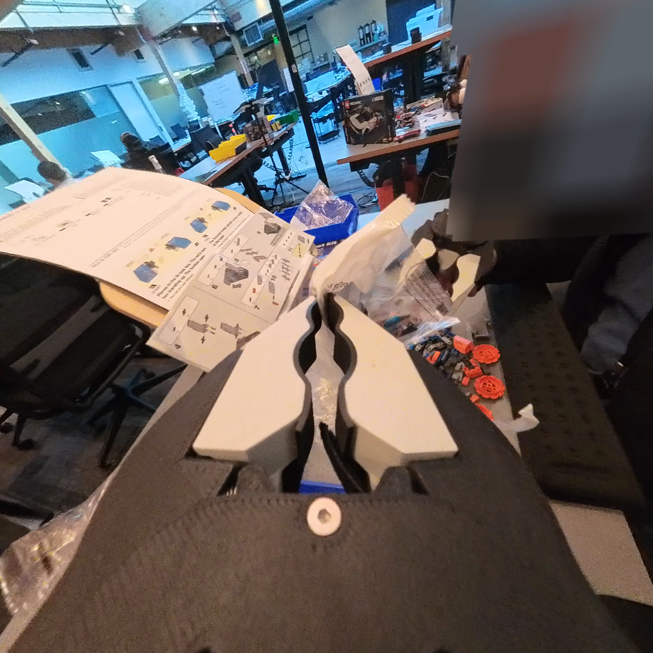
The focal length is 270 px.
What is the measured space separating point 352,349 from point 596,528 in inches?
15.61

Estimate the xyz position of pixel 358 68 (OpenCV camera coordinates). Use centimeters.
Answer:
(23.1, -183.0, 194.6)

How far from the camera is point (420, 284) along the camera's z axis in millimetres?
170

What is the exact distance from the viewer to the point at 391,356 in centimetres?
9.3

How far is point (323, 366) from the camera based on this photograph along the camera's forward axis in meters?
0.18

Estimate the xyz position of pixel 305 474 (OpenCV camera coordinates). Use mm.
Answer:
(-32, 224, 416)

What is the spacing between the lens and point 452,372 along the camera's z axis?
461 mm

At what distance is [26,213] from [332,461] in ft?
1.87

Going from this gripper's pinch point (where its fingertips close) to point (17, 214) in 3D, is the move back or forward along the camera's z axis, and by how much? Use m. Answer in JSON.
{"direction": "forward", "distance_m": 0.250}

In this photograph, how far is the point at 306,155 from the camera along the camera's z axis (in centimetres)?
469.4

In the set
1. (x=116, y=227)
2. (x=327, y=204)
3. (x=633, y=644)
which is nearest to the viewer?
(x=633, y=644)

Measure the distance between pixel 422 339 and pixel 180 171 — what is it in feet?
11.58

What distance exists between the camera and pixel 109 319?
4.168ft

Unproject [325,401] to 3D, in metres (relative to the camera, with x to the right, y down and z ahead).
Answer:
(-0.002, 0.124, 0.451)

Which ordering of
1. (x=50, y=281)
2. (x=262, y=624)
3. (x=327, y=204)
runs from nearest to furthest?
(x=262, y=624), (x=327, y=204), (x=50, y=281)

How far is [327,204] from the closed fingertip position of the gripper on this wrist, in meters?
0.83

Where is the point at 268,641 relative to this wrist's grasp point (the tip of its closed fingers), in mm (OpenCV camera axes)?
(-8, 58, -115)

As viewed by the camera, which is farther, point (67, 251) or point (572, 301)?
point (572, 301)

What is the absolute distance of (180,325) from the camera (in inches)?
13.71

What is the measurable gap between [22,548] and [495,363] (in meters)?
0.64

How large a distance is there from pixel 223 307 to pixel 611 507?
0.51 metres

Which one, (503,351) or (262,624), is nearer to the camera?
(262,624)

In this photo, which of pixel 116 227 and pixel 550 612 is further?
pixel 116 227

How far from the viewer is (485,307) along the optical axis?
0.54 m

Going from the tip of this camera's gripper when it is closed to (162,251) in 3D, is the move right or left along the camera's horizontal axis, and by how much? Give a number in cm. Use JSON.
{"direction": "left", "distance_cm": 23.6}

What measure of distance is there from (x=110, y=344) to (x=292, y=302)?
49.17 inches

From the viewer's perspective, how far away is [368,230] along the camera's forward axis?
123mm
